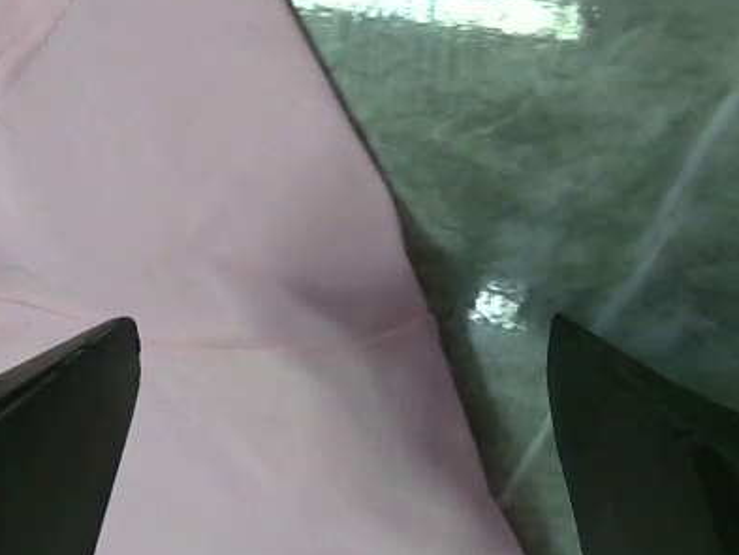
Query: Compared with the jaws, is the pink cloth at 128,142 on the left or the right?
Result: Confirmed: left.
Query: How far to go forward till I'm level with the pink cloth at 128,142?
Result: The pink cloth at 128,142: 6.0 centimeters.
